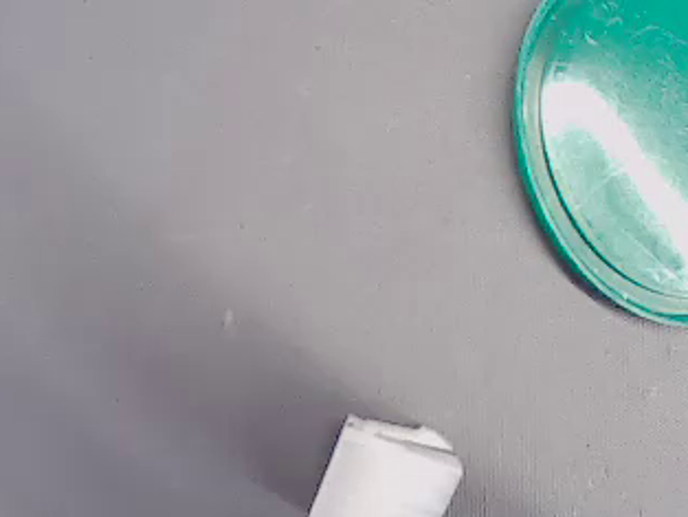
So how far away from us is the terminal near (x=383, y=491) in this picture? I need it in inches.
4.3 inches
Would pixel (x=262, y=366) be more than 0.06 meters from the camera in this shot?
Yes
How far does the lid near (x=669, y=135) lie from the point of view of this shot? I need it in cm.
11.5 centimeters
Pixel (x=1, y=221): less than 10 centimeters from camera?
No
